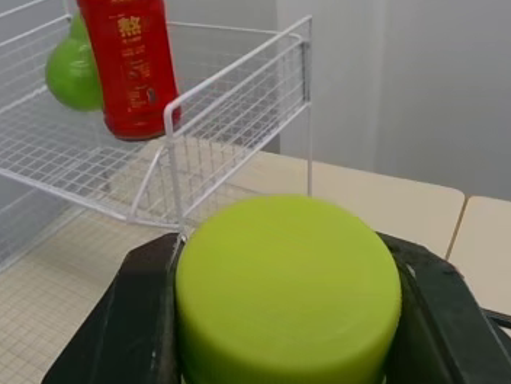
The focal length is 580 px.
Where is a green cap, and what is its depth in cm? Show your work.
Location: (288, 284)
Edge pixels: (180, 320), (398, 320)
Size in pixels = 398 - 180 = 218 px
Actual size ~ 2.8 cm
Depth = focal length * actual size / size in pixels = 580 * 2.8 / 218 = 7.4 cm
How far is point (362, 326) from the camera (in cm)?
7.0
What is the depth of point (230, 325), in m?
0.072
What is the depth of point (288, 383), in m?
0.069
